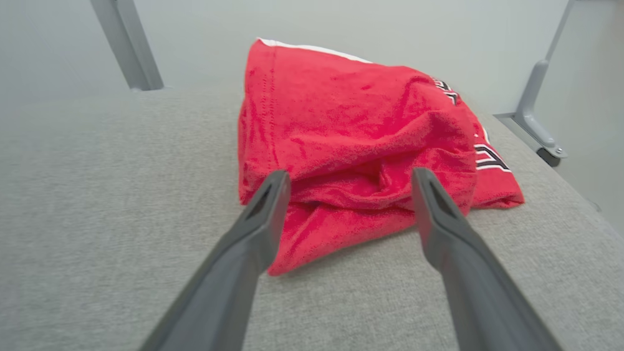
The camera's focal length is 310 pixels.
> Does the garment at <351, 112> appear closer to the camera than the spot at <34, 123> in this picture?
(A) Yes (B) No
A
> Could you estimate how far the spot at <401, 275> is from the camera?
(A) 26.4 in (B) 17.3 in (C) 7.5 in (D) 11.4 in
C
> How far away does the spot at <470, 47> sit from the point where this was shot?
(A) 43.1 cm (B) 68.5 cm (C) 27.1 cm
B
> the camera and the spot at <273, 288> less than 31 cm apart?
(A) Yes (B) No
A
